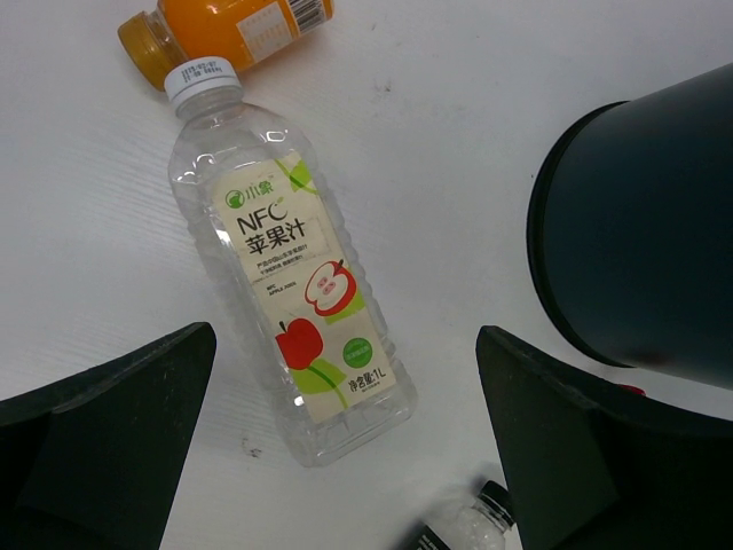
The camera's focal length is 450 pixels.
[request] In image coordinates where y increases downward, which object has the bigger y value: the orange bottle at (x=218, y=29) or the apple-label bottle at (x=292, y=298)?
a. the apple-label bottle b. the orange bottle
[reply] a
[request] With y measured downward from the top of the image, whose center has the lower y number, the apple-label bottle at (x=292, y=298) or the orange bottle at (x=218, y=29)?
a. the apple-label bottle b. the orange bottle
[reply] b
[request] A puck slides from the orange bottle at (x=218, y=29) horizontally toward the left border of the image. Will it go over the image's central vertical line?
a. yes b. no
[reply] b
